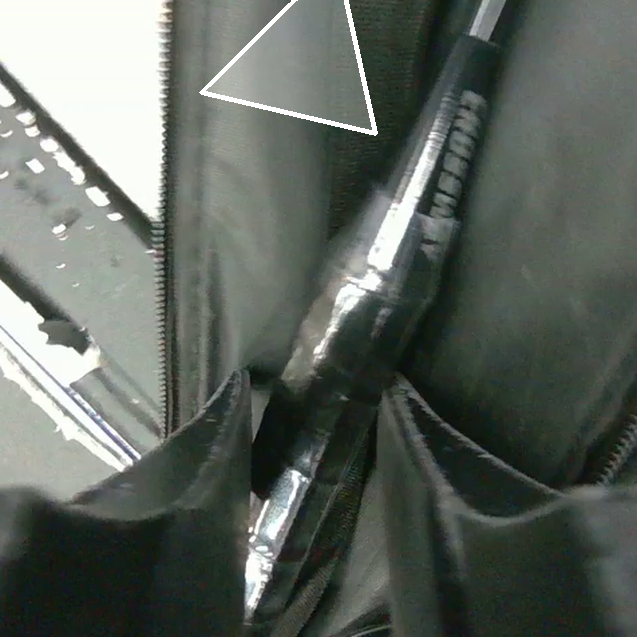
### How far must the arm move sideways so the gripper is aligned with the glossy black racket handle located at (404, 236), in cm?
1.8 cm to the right

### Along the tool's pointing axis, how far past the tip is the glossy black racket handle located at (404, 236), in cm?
about 1.0 cm

